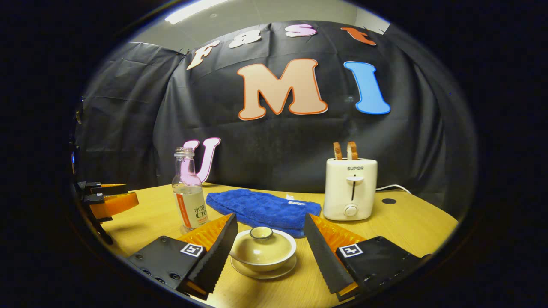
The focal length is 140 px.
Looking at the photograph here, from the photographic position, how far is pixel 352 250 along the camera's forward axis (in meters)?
0.06

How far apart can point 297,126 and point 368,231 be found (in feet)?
1.58

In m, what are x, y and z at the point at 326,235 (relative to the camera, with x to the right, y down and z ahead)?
(0.043, 0.073, 0.091)

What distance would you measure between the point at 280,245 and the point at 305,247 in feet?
0.33

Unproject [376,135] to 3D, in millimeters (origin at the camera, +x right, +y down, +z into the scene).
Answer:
(401, -99, 426)

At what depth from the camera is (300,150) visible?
0.56 metres

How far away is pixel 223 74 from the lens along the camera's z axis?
620 millimetres

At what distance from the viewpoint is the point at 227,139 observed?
658 mm

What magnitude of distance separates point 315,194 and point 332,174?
0.921 ft

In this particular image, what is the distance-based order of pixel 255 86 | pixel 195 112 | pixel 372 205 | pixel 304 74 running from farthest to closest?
pixel 195 112 → pixel 255 86 → pixel 304 74 → pixel 372 205

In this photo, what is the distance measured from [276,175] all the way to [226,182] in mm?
291

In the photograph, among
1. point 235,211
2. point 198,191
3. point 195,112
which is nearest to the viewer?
point 198,191

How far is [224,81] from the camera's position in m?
0.62

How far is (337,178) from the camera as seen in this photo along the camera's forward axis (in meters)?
0.28

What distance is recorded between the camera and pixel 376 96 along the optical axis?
1.320ft

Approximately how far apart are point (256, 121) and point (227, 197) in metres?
0.39

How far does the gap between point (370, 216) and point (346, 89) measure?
0.54 m

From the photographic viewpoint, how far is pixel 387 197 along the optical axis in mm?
366

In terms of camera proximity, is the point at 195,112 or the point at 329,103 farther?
the point at 195,112

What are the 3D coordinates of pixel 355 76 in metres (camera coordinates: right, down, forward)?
(0.355, -0.404, 0.427)

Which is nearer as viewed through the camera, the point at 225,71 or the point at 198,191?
the point at 198,191

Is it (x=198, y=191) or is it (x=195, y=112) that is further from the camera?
(x=195, y=112)

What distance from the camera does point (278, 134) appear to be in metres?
0.57
